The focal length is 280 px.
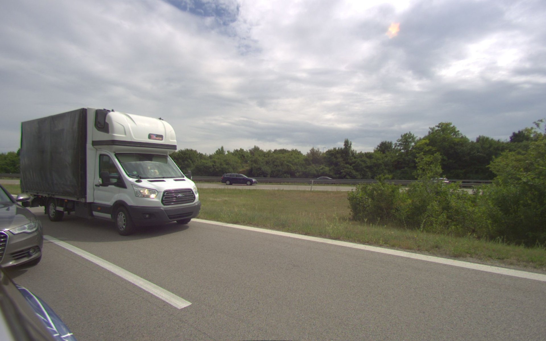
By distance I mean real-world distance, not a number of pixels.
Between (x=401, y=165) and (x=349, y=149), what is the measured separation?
10727mm

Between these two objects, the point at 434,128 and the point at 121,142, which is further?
the point at 434,128

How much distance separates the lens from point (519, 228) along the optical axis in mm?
9253

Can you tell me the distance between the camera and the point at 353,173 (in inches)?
2203

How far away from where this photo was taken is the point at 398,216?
44.0 ft

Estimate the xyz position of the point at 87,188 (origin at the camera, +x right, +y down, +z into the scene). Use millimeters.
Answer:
(-4896, 501, 7673)

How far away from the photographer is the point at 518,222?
902 centimetres

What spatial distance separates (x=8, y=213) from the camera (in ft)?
13.7

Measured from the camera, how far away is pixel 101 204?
726 cm

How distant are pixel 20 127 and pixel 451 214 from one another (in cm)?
1710

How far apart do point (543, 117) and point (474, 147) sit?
51.6 metres

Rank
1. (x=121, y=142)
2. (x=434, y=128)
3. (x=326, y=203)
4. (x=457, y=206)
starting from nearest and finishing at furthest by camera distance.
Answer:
1. (x=121, y=142)
2. (x=457, y=206)
3. (x=326, y=203)
4. (x=434, y=128)

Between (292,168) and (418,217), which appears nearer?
(418,217)

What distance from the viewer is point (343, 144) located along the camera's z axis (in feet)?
199

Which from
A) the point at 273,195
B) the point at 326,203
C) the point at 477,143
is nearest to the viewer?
the point at 326,203

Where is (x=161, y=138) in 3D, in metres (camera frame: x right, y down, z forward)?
(-3.25, -0.92, 8.64)

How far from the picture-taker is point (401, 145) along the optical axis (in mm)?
59080

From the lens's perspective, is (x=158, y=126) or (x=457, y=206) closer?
(x=158, y=126)

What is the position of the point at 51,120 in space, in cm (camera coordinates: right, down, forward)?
(-660, -146, 859)

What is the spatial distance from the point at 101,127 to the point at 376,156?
193ft

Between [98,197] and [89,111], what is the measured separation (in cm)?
231

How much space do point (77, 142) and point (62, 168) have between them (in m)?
1.05

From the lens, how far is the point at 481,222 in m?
11.5
